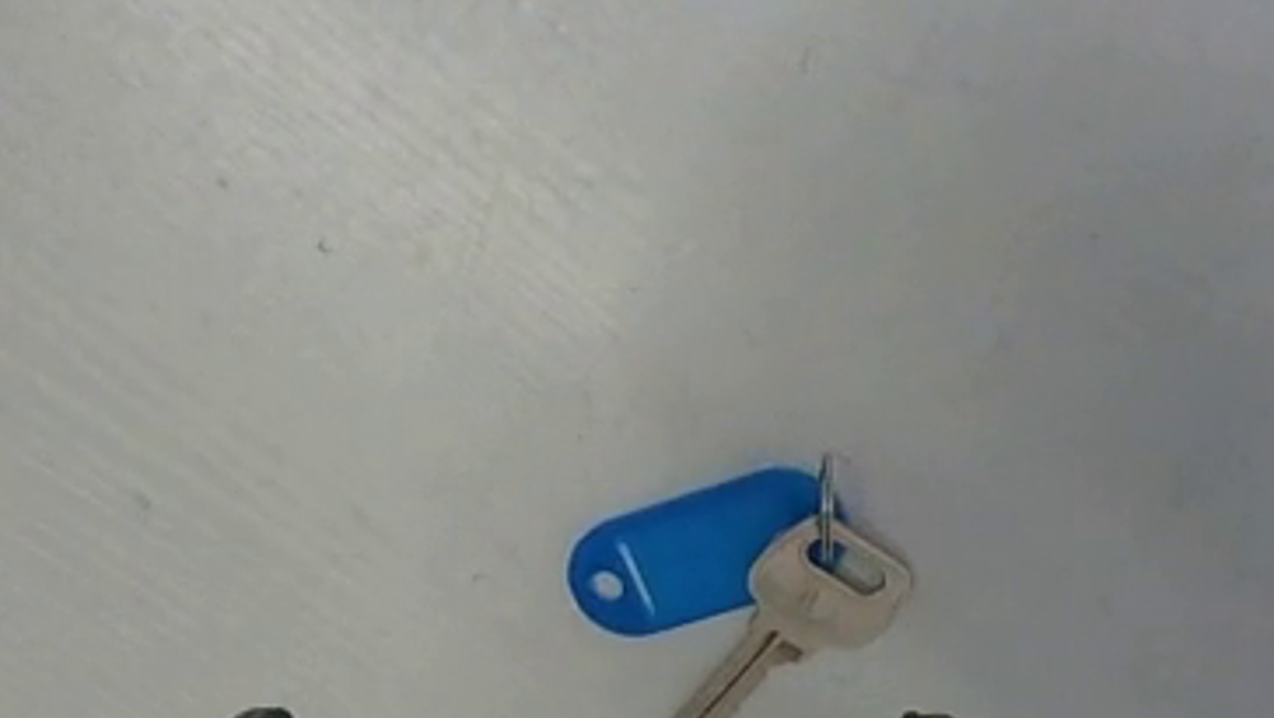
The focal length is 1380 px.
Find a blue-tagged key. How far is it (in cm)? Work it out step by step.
Location: (670, 565)
Opposite edges: (572, 595), (796, 525)
Size in the image = √((796 - 572)² + (595 - 525)²) = 235 px
Physical size ≈ 4.1 cm
Depth = focal length × physical size / size in the image = 1380 × 4.1 / 235 = 24.1 cm
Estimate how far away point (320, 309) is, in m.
0.231
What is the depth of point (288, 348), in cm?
23.5
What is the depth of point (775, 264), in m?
0.214
